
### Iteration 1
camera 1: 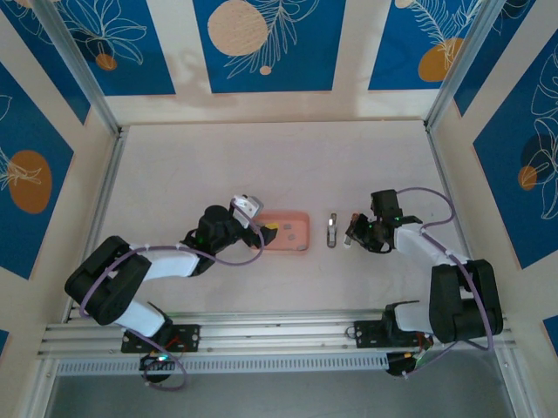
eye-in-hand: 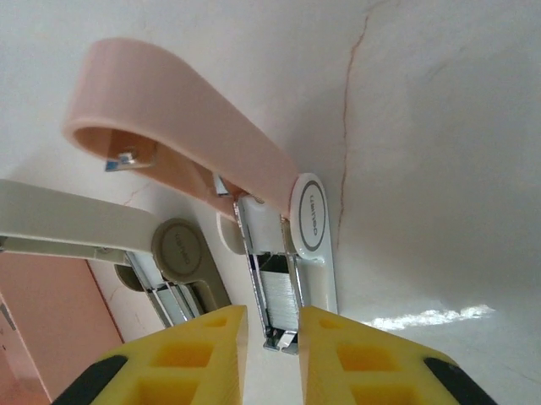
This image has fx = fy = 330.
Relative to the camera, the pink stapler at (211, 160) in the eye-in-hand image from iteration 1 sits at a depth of six centimetres.

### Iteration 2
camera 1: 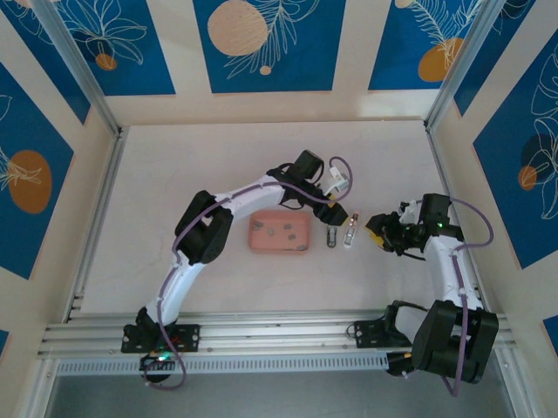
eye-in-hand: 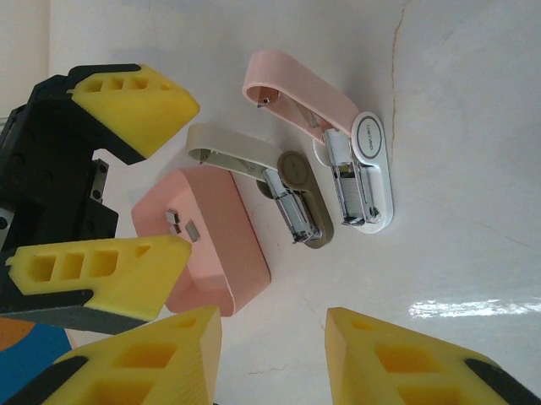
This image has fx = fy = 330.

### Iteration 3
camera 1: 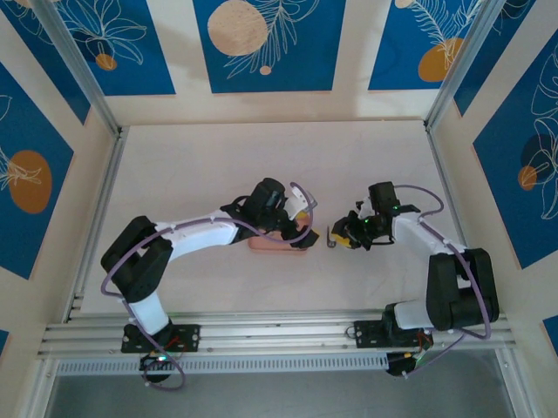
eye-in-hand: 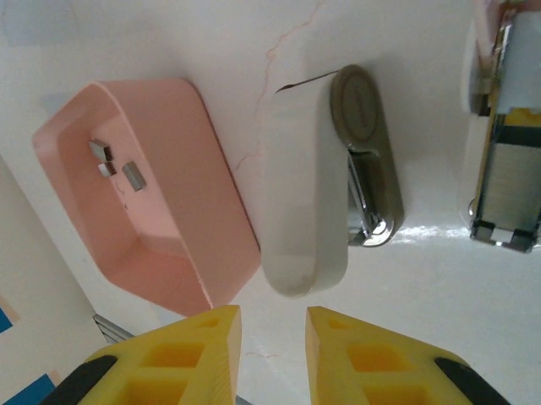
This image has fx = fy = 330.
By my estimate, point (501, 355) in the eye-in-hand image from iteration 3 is twelve centimetres from the camera.
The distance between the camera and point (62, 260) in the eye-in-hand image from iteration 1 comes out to seventeen centimetres.
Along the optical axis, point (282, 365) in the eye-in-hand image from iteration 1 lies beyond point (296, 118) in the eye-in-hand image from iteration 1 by three centimetres.
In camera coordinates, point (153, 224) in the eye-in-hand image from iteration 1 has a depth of twelve centimetres.
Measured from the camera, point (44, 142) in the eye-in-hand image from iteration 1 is eighteen centimetres away.
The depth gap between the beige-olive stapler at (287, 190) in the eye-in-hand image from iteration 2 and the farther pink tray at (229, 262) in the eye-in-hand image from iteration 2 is five centimetres.
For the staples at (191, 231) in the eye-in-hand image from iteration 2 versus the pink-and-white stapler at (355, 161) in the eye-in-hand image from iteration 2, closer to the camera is the pink-and-white stapler.
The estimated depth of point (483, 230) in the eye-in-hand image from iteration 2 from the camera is fifteen centimetres.
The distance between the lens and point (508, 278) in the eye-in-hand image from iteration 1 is nine centimetres.
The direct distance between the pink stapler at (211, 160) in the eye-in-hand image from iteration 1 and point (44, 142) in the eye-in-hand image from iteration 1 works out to sixteen centimetres.
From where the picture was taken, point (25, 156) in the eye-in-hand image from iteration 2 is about sixteen centimetres away.
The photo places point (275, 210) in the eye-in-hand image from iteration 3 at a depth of eleven centimetres.
